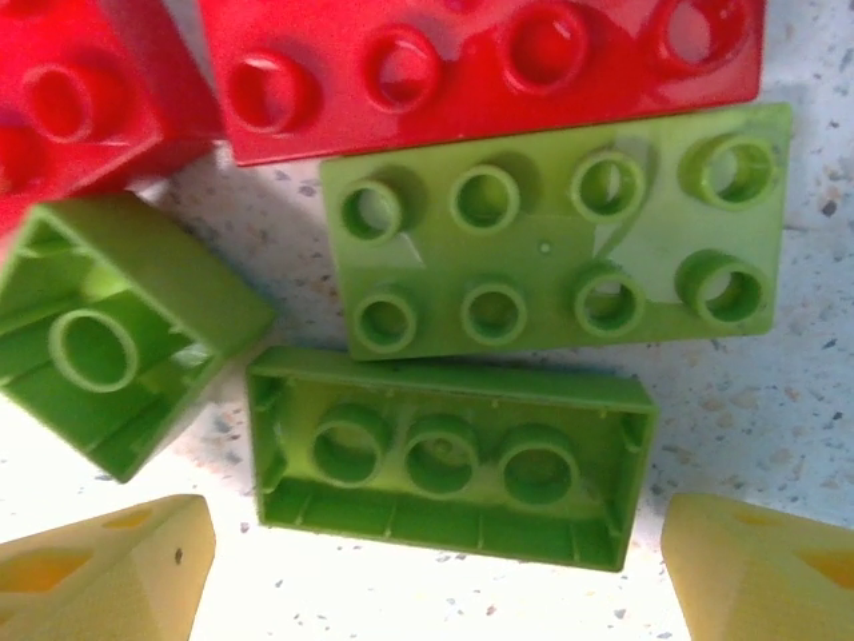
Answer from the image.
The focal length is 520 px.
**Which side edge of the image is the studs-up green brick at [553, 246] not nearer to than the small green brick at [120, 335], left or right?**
Left.

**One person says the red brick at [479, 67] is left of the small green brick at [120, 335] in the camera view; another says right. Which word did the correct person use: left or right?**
Right.

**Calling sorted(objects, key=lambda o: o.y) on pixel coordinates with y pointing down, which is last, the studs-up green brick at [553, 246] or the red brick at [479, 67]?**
The studs-up green brick.

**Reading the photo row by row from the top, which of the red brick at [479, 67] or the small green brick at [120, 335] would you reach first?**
The red brick.

